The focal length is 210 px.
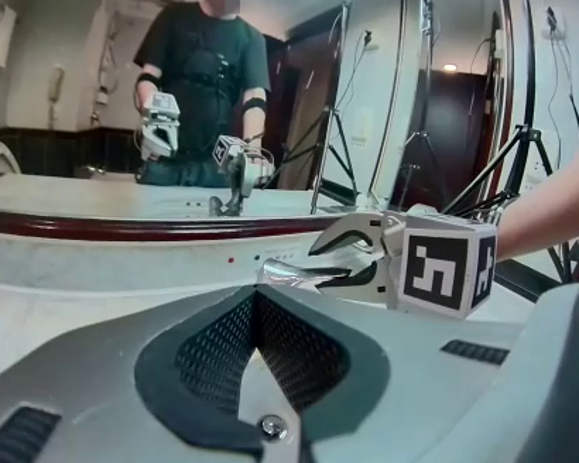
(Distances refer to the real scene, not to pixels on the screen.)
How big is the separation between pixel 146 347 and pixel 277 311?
55mm

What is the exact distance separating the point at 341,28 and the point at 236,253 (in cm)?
86.6

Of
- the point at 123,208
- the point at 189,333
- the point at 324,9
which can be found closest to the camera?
the point at 189,333

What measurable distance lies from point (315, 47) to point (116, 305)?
2.170m

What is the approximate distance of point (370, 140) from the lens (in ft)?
3.058

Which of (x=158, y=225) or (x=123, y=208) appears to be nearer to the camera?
(x=158, y=225)

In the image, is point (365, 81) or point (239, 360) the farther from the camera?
point (365, 81)

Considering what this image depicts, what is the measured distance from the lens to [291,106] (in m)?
1.884

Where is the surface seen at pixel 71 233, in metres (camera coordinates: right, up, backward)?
(-0.283, -0.022, -0.199)

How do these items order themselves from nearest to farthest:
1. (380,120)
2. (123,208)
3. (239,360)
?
(239,360)
(123,208)
(380,120)

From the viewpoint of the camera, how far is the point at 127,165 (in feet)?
5.534

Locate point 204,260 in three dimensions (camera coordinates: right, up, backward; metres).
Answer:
(-0.139, -0.052, -0.341)

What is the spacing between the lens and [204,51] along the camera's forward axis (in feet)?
1.854

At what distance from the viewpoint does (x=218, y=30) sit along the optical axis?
55.0 cm

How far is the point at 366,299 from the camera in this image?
0.243m

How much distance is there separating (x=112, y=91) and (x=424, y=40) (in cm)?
236.4

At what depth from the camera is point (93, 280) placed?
0.246 metres

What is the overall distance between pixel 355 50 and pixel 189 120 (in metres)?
0.960

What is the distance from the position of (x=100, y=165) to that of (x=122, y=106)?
2.055 ft

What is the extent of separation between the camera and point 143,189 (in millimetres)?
669

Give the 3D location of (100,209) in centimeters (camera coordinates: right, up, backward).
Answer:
(-53.5, 3.4, -47.0)

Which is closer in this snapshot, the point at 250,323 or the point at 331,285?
the point at 250,323

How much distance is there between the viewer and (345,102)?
978 mm
